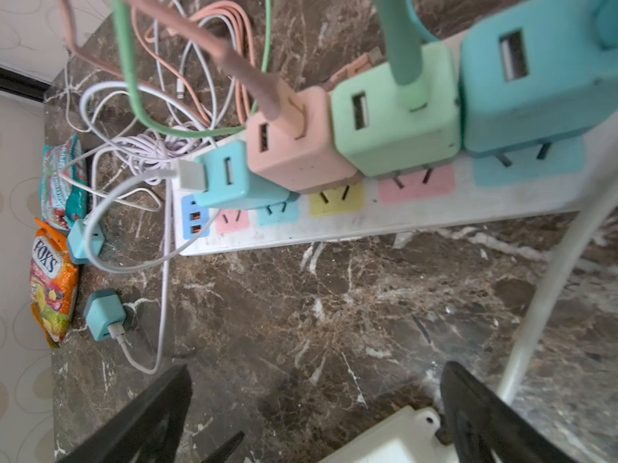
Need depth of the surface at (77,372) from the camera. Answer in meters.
0.425
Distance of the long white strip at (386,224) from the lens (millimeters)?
129
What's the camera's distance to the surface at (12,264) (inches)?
20.0
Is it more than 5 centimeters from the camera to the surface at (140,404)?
Yep
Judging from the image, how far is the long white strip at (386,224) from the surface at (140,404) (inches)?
4.5
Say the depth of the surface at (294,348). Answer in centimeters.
19.5
